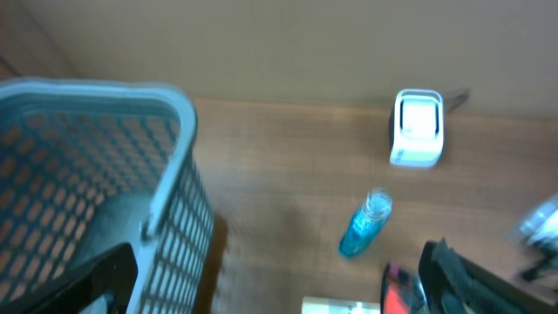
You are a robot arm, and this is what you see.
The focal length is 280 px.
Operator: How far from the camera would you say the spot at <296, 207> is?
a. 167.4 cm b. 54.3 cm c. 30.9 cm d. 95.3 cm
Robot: b. 54.3 cm
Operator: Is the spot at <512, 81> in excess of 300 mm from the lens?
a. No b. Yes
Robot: b. Yes
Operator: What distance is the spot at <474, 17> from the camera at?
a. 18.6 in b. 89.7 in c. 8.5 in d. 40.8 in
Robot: a. 18.6 in
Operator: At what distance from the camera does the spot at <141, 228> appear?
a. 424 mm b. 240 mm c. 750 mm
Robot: b. 240 mm
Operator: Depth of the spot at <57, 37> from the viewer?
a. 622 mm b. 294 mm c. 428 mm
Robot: a. 622 mm
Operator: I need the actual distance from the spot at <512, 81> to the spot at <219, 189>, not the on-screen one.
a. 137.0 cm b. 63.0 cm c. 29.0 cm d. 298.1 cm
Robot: b. 63.0 cm
